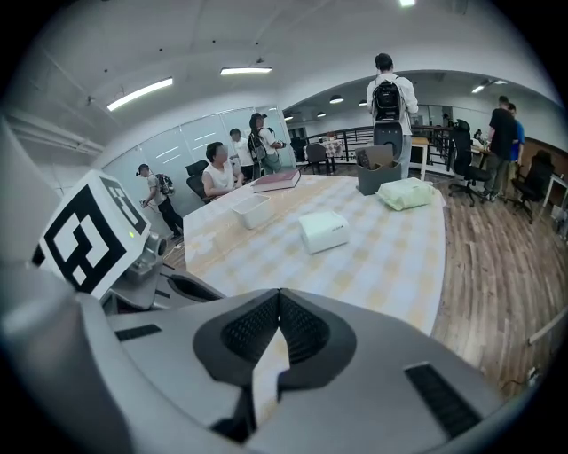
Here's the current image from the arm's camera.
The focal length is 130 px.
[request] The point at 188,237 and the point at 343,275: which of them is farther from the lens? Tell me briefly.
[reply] Probably the point at 188,237.
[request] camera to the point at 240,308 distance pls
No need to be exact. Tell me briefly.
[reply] Somewhere near 75mm.
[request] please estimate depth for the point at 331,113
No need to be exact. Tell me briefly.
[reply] About 3602mm.
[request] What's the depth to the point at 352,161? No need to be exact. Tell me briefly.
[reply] 3286mm from the camera.
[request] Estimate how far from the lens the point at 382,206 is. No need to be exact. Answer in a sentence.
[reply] That's 361mm.
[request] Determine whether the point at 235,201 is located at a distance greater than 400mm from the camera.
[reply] yes
